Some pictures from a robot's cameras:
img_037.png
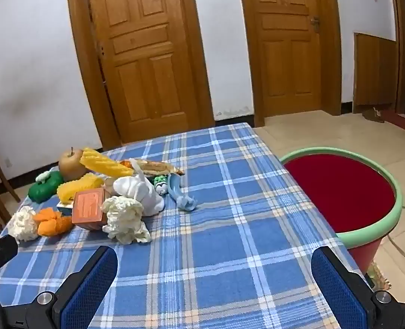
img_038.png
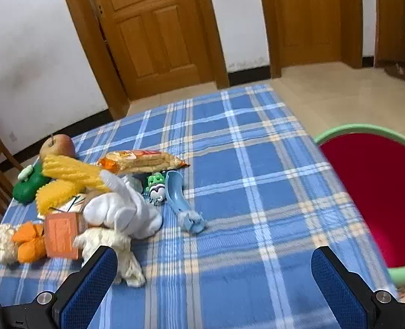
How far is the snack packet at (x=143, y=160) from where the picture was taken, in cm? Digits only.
26
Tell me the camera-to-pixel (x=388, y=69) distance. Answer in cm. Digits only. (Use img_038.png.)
157
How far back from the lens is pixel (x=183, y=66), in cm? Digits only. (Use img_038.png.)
184
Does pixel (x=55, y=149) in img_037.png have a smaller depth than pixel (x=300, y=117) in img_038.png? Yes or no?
No.
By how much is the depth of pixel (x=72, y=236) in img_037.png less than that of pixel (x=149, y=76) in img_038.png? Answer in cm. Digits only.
160
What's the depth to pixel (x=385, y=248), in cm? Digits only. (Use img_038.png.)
33
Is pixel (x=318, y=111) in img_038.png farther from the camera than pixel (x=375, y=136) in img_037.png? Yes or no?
No.
